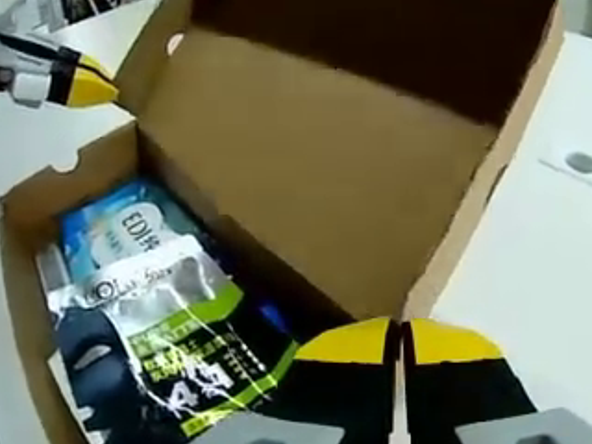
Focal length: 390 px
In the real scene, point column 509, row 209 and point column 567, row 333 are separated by 0.13 m, point to point.
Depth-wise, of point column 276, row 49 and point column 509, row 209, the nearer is point column 276, row 49.
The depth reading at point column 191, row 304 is 0.22 m.
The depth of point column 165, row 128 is 0.29 m.
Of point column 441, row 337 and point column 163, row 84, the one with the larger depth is point column 163, row 84.
